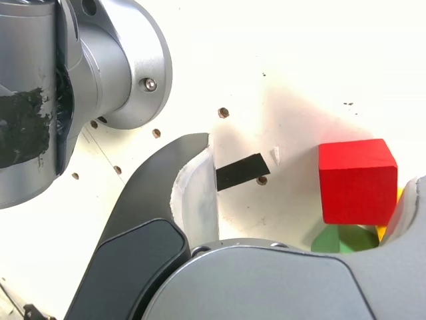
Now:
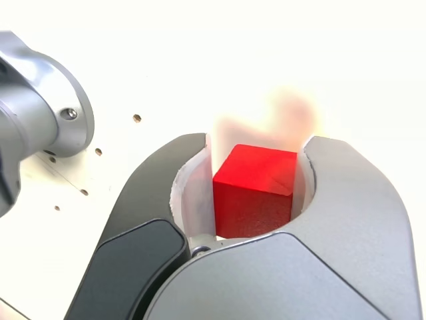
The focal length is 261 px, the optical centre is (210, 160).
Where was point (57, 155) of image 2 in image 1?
[108, 123]
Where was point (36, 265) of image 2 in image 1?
[24, 225]
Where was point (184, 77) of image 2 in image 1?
[303, 86]
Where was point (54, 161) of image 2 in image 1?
[95, 126]
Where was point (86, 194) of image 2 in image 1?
[119, 172]
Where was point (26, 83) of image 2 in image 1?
[113, 35]
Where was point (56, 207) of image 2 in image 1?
[75, 175]
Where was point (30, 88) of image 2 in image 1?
[117, 42]
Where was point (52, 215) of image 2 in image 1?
[66, 182]
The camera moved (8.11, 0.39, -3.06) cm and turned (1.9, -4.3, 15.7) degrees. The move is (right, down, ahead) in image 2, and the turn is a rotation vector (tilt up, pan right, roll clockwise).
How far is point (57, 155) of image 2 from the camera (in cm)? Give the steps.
In image 1: (108, 123)
Lens distortion: small
Corrected for the turn = (108, 123) rotated by (-1.9, 4.3, -15.7) degrees = (125, 158)
Shift in x = 125 - 57 = 68 px
Pixels from centre = 125 - 210 = -85 px
Depth = (focal length * move right - pixels from centre * move ahead) / shift = (261 * 8.11 - (-85) * (-3.06)) / 68 = (2116.71 - 260.1) / 68 = 1856.61 / 68 = 27.3 cm
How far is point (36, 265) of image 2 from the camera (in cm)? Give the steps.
In image 1: (24, 225)
Lens distortion: small
Corrected for the turn = (24, 225) rotated by (-1.9, 4.3, -15.7) degrees = (74, 275)
Shift in x = 74 - 36 = 38 px
Pixels from centre = 74 - 210 = -136 px
Depth = (focal length * move right - pixels from centre * move ahead) / shift = (261 * 8.11 - (-136) * (-3.06)) / 38 = (2116.71 - 416.16) / 38 = 1700.55 / 38 = 44.8 cm
